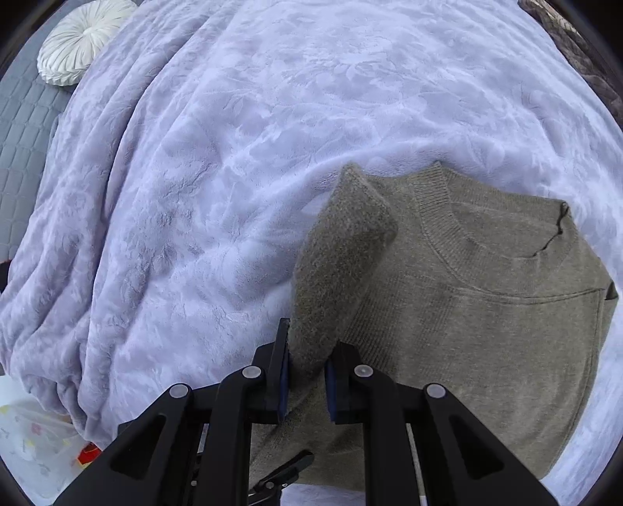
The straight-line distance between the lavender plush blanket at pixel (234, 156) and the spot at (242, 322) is 16.2 centimeters.
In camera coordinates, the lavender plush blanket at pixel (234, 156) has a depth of 21.8 centimeters.
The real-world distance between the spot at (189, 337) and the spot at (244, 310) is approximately 7.1 centimeters.
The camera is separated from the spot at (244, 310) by 20.1 centimeters.
